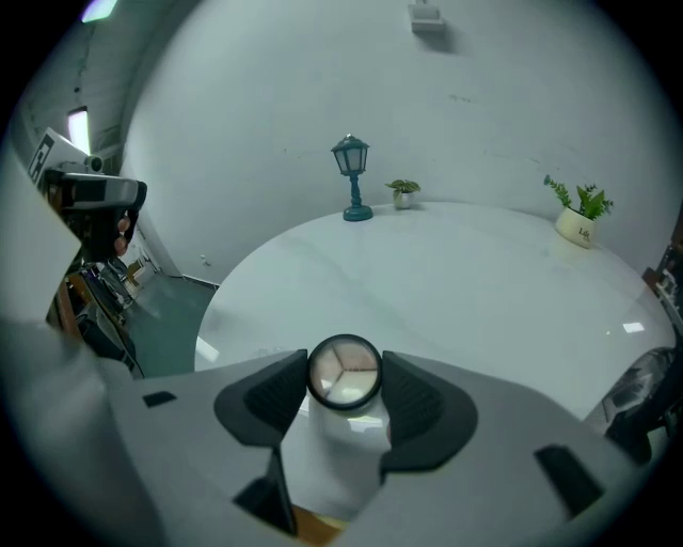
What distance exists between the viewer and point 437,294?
0.569 ft

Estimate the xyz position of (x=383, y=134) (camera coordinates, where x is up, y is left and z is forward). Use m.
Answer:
(0.431, -0.122, 0.400)

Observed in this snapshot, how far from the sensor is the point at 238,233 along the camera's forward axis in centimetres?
88.3

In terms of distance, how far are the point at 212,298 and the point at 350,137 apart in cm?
42.1

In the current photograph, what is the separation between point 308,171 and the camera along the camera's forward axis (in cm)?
54.7

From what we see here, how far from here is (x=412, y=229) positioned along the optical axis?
31.7 cm

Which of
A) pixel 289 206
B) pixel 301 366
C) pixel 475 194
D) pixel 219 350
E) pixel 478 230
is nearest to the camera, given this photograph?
pixel 301 366

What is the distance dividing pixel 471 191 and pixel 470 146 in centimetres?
14.2

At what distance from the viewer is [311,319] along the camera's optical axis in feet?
0.56

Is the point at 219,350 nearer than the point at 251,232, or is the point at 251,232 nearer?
the point at 219,350

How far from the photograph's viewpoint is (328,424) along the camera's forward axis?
9.2cm

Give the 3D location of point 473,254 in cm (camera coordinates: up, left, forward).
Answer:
(3.1, -21.0, 22.1)

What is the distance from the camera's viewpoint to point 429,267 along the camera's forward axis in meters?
0.21

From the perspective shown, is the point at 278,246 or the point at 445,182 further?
the point at 445,182

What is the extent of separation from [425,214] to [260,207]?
0.72 metres

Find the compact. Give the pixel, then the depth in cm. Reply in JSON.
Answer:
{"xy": [344, 373], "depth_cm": 10.6}

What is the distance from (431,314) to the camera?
15.4cm

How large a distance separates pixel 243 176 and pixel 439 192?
83.4cm
